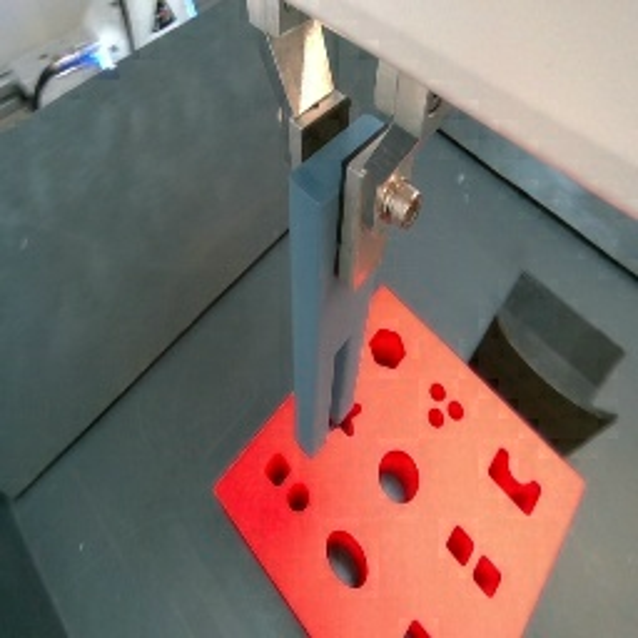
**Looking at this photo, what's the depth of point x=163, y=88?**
39.6 cm

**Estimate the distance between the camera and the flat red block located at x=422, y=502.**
32.9 cm

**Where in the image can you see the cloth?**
I don't see any cloth in this image.

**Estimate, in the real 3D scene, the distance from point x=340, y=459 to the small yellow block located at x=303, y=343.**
I can't see the small yellow block here.

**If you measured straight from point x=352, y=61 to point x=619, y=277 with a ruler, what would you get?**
41.2 cm

